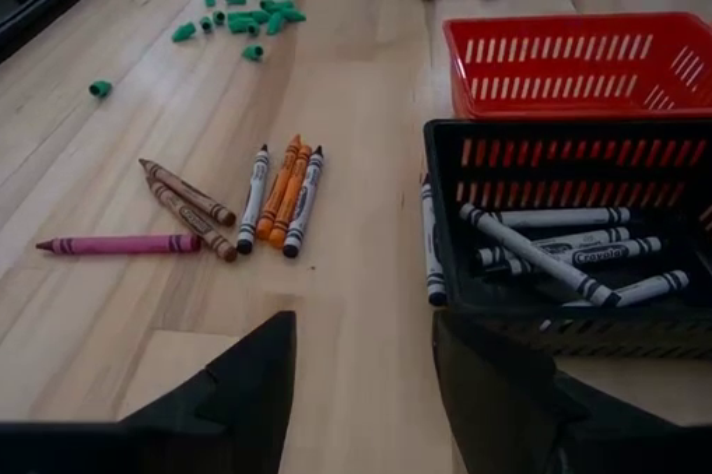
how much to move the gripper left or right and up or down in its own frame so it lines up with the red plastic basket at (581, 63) right: 15.3 centimeters, up: 7.3 centimeters
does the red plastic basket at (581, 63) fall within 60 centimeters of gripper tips yes
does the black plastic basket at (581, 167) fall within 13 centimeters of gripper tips no
